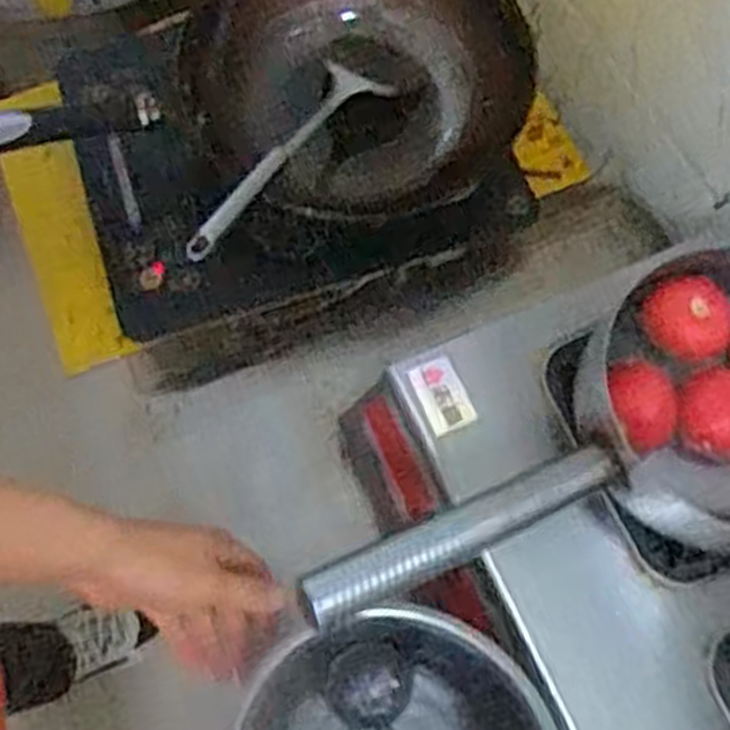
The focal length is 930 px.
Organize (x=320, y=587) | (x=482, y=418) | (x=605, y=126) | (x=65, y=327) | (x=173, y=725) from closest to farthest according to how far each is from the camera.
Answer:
(x=320, y=587) < (x=482, y=418) < (x=65, y=327) < (x=605, y=126) < (x=173, y=725)

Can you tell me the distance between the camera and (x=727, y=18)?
0.687 meters

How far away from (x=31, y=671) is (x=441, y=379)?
79.9 centimetres

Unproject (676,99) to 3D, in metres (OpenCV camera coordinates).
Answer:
(0.262, -0.226, 0.786)

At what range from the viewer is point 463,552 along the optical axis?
56.2 cm

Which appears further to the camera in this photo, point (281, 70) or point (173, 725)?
point (173, 725)

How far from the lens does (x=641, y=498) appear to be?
64.5 cm

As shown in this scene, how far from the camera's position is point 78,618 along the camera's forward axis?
1359 mm

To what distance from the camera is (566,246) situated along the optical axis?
859mm

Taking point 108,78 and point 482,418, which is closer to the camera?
point 482,418

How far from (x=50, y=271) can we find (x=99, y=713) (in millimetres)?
898

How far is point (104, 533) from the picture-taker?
57.2cm

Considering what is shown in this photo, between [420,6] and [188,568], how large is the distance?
51.3 cm

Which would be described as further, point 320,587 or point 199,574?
point 199,574

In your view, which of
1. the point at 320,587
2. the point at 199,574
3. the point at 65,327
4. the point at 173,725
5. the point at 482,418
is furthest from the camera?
the point at 173,725

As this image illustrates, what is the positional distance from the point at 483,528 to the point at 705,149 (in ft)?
1.307

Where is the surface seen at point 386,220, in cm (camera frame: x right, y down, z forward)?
(1.7, -12.3, 78.0)

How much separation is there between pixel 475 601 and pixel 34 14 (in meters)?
0.842

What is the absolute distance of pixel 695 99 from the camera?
76.0 centimetres

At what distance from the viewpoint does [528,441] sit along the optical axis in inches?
27.04

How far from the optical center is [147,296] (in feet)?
2.538

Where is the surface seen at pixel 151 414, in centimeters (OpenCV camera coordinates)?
(-18.3, 4.1, 79.6)

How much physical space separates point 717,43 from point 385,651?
20.09 inches
